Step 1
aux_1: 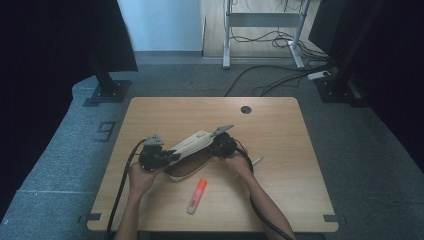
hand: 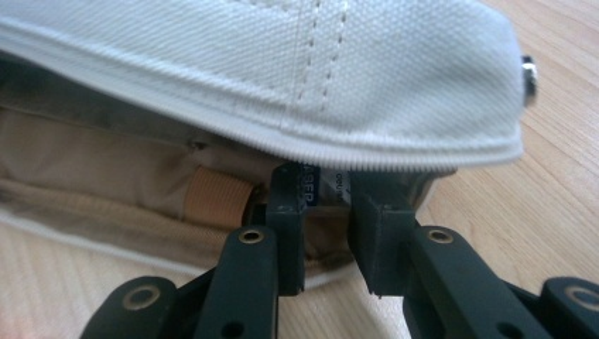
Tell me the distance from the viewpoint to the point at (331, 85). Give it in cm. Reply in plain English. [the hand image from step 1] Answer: The point at (331, 85) sits about 6.0 cm away.
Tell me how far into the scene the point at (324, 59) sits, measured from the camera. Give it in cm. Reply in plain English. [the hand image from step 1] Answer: The depth is 5.9 cm.
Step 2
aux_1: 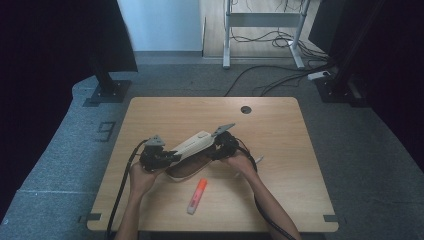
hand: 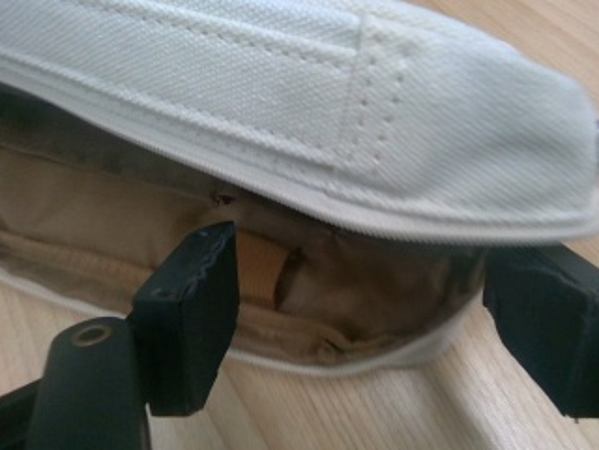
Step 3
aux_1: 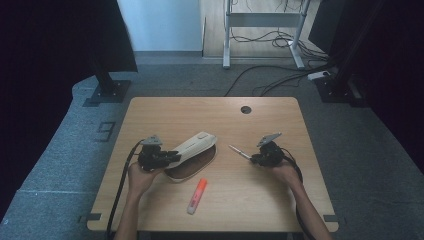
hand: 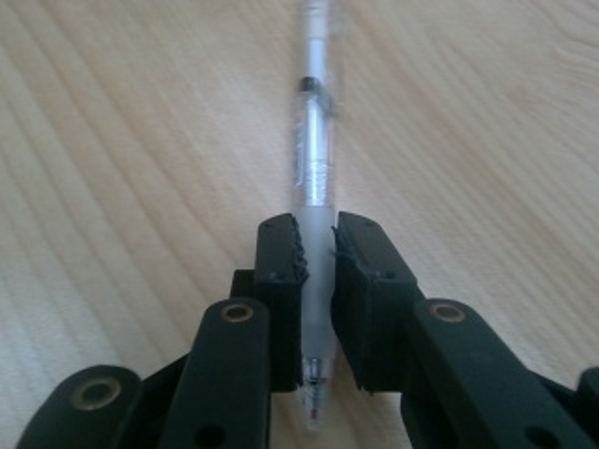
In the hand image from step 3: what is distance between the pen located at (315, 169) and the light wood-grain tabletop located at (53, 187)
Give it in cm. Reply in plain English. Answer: Best guess: 8.2 cm.
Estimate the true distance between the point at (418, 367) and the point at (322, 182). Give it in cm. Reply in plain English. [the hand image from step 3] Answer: ~5.8 cm
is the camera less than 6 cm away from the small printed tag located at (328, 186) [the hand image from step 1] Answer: No
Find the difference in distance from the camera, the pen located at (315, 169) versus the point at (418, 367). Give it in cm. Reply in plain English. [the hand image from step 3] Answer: That's about 4.8 cm.
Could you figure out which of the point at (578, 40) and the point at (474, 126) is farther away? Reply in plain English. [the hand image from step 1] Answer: The point at (578, 40) sits farther back.
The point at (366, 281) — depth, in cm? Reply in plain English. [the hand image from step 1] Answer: The point at (366, 281) sits about 8.0 cm away.
